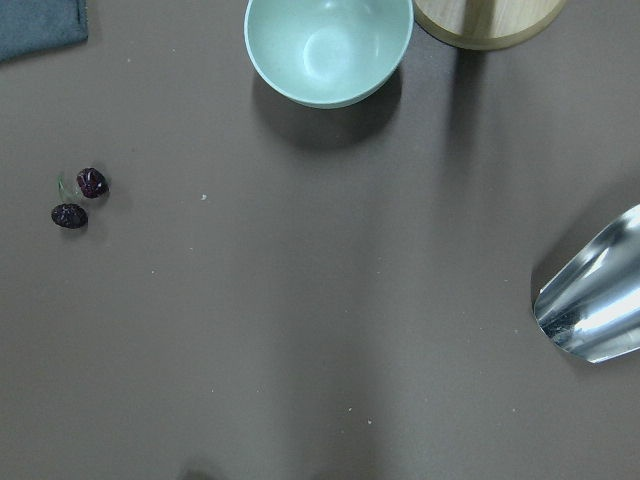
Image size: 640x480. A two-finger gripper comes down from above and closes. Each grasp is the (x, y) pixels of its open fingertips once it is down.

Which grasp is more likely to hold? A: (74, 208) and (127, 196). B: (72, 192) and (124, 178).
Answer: B

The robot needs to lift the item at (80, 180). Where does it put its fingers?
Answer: [[78, 190], [118, 181]]

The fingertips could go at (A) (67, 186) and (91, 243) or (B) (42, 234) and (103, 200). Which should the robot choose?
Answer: A

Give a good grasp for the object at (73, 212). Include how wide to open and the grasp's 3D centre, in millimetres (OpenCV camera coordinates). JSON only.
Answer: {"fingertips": [[68, 182], [77, 253]], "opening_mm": 70, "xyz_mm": [-235, -20, 437]}

